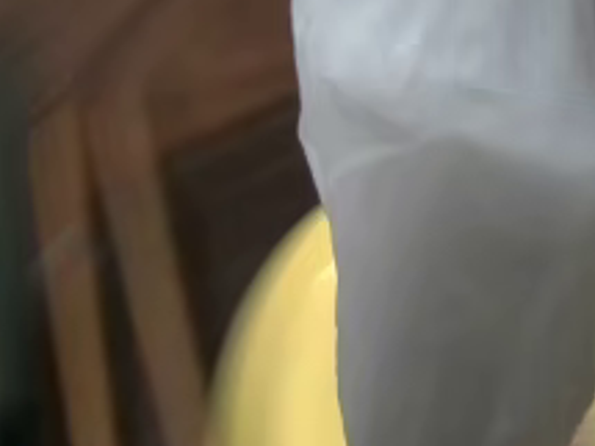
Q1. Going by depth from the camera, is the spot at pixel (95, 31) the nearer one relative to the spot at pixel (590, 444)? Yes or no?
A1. no

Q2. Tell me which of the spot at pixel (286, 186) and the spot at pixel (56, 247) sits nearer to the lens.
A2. the spot at pixel (286, 186)

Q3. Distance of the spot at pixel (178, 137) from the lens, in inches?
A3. approx. 14.5 inches

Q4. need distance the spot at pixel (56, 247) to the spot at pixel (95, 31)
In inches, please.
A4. approx. 3.8 inches

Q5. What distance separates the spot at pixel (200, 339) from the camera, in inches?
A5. approx. 13.6 inches

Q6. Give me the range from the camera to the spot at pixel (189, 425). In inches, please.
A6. approx. 13.4 inches

